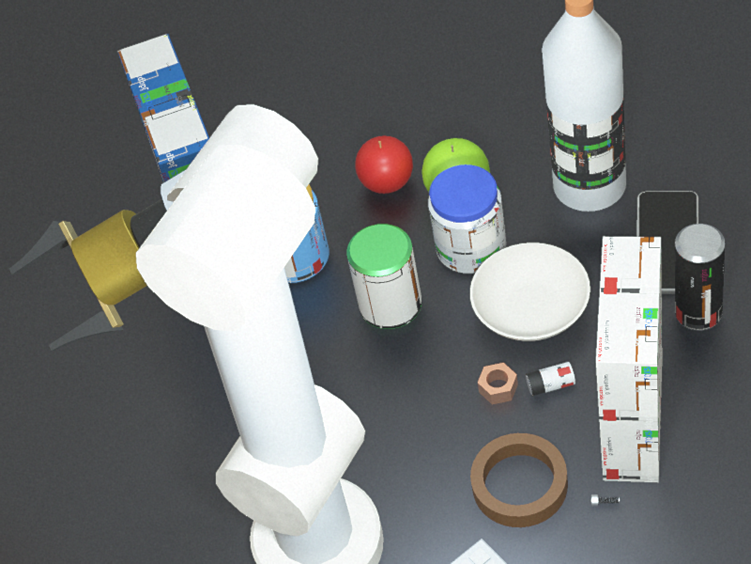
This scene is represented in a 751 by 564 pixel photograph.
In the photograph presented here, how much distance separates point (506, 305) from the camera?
2.087 metres

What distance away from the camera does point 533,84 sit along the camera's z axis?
229.5 cm

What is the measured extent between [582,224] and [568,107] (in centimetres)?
18.2

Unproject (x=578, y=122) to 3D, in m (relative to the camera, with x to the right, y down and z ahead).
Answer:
(0.229, -0.179, 2.036)

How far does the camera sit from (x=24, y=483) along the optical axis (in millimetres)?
2031

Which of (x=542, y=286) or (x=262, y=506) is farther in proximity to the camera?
(x=542, y=286)

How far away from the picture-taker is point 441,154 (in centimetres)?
214.6

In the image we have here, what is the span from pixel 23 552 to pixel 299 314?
1.374 ft

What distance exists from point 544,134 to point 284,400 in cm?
72.8

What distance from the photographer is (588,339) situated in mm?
2048

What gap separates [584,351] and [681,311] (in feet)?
0.383

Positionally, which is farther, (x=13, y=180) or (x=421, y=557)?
(x=13, y=180)

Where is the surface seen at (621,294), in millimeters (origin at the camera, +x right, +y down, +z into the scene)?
(246, 13, 1801)

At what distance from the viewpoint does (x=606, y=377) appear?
1.777m

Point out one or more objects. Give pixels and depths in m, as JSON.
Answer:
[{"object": "bottle", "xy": [585, 108], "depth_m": 2.016}, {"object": "bowl", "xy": [529, 291], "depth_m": 2.094}]

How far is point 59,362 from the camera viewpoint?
83.77 inches

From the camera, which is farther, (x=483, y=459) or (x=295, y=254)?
(x=295, y=254)

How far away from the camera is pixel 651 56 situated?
2296 millimetres
